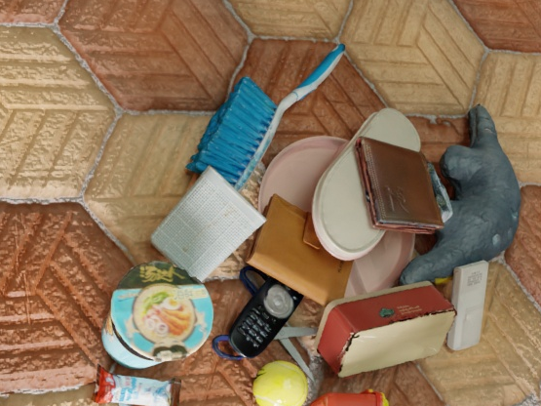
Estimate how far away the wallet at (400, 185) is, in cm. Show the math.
Edge pixels: (391, 144), (391, 230)
Real span parallel to the image plane ≈ 10.9 cm
Span in the image = 230 − 144 = 86 px
Focal length ≈ 890 px
Depth = focal length × real span / span in the image = 890 × 10.9 / 86 = 112.8 cm
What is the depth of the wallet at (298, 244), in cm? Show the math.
Edge pixels: (258, 230), (348, 280)
Real span parallel to the image plane ≈ 12.8 cm
Span in the image = √((348 − 258)² + (280 − 230)²) = 103 px
Depth = focal length × real span / span in the image = 890 × 12.8 / 103 = 110.6 cm
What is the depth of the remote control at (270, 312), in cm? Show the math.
Edge pixels: (284, 284), (239, 355)
Real span parallel to the image plane ≈ 10.2 cm
Span in the image = √((284 − 239)² + (355 − 284)²) = 84 px
Depth = focal length × real span / span in the image = 890 × 10.2 / 84 = 108.1 cm
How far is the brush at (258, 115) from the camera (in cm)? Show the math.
Edge pixels: (340, 43), (232, 185)
Real span parallel to the image plane ≈ 23.3 cm
Span in the image = √((340 − 232)² + (185 − 43)²) = 178 px
Depth = focal length × real span / span in the image = 890 × 23.3 / 178 = 116.5 cm
